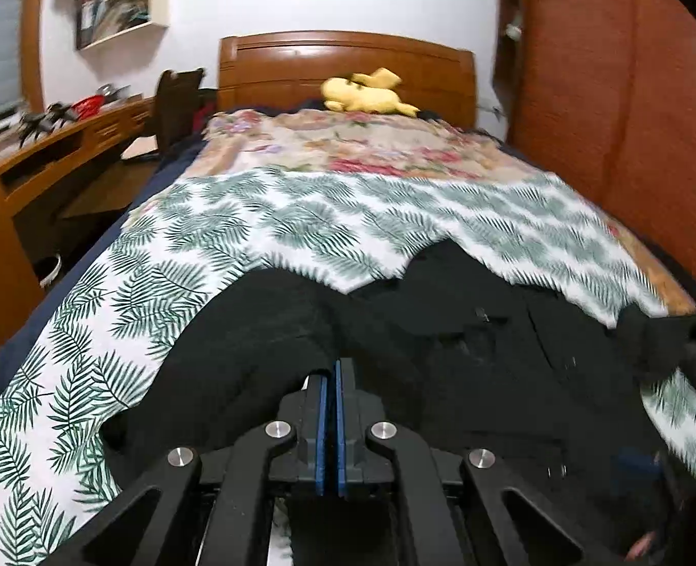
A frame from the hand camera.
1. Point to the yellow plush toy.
x=365, y=94
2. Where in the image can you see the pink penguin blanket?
not in this picture
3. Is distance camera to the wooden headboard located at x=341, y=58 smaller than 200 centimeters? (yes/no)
yes
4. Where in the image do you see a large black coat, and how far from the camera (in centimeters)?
x=442, y=316, 35.5 centimeters
